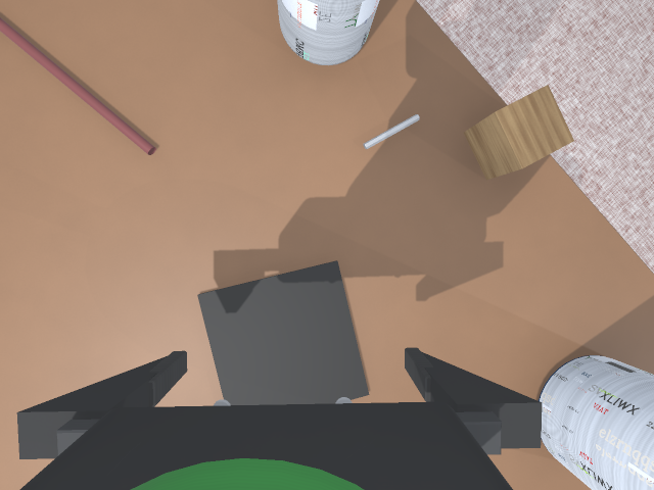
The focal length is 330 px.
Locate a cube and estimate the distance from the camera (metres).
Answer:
[519, 134], 0.173 metres

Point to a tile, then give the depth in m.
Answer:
[285, 339], 0.194 m

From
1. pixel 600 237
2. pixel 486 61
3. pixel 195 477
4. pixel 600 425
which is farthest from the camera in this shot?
pixel 486 61

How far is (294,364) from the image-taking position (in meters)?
0.195

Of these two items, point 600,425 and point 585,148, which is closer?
point 600,425

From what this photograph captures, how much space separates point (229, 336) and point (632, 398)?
0.213 metres

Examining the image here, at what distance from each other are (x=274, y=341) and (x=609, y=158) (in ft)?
3.576

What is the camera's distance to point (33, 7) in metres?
0.182

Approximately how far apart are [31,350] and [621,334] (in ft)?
1.187

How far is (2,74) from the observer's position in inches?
7.16

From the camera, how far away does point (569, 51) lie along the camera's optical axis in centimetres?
87.0

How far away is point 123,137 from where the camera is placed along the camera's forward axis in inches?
7.39

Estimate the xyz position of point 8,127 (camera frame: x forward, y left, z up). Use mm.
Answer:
(183, 177, 66)

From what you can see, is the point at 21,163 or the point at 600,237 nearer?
the point at 21,163

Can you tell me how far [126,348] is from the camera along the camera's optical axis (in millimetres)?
190

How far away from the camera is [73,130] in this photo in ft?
0.608

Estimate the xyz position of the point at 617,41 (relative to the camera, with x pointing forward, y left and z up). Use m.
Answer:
(0.880, -0.779, 0.546)

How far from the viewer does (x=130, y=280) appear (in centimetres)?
18.9

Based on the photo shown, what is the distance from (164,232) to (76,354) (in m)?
0.085
